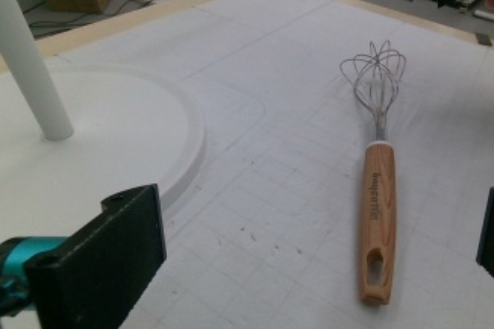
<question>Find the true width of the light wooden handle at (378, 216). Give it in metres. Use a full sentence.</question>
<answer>Width-wise, the light wooden handle at (378, 216) comes in at 0.020 metres.</answer>
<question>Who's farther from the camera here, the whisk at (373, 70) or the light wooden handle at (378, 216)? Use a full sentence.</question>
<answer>Ranking the whisk at (373, 70) and the light wooden handle at (378, 216) by depth, the farther comes out as the whisk.</answer>
